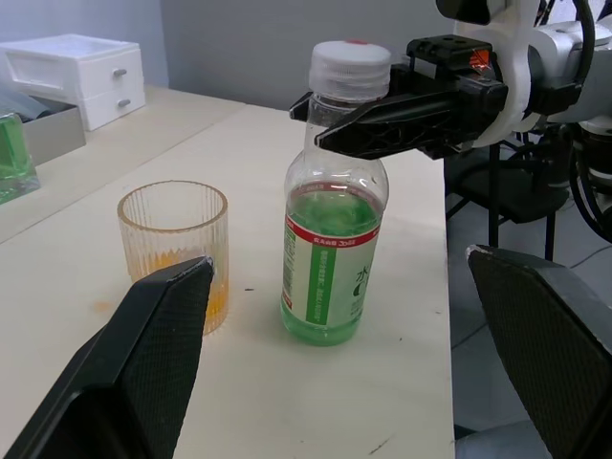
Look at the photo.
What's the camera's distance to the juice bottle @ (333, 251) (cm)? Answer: 22.2 cm.
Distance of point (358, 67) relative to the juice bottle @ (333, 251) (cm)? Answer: 10.1 cm.
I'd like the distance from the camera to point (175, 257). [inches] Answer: 8.9 in.
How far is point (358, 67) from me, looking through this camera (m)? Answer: 0.168 m.
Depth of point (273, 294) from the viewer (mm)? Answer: 311 mm.
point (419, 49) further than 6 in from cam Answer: Yep.
